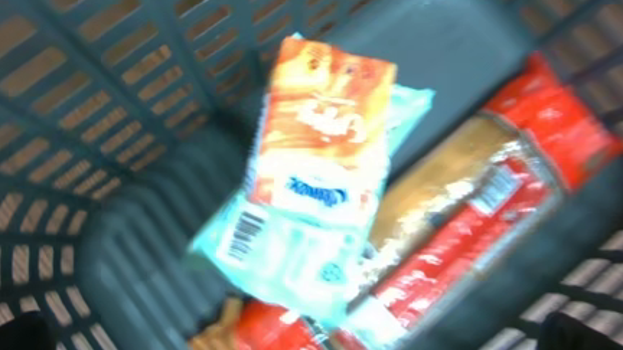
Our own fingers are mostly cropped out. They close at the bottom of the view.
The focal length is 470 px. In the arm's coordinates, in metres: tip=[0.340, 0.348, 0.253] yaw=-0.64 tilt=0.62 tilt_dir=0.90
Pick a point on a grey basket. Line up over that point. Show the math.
Grey basket: pixel (49, 41)
Where the gripper would land: (278, 290)
Offset right in the image ≈ -0.084 m
Offset up in the image ≈ 0.091 m
Image right, in the arm's axes = (cos(yaw), sin(yaw)) = (cos(-0.64), sin(-0.64)) = (0.802, -0.597)
Image up, in the arm's axes = (-sin(yaw), cos(yaw)) = (0.597, 0.802)
Move = offset right · image right + offset up · image up = -0.084 · (0.802, -0.597) + 0.091 · (0.597, 0.802) = (-0.013, 0.123) m
Goal = tip + move = (0.340, 0.348) + (-0.013, 0.123) = (0.327, 0.471) m
Length of the move = √((-0.013)² + 0.123²) = 0.124 m
Lined up already (within 0.02 m)? 0.124 ≥ 0.02, so no
